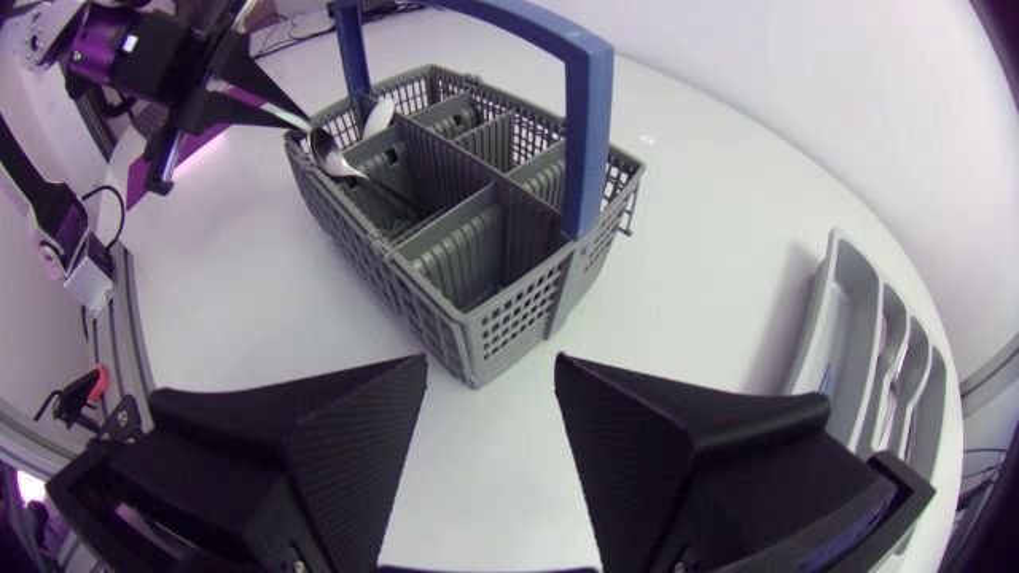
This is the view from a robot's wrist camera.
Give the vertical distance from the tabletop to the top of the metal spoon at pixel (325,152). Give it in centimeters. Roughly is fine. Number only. 13
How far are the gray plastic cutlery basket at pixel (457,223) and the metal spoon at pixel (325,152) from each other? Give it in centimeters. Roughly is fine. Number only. 10
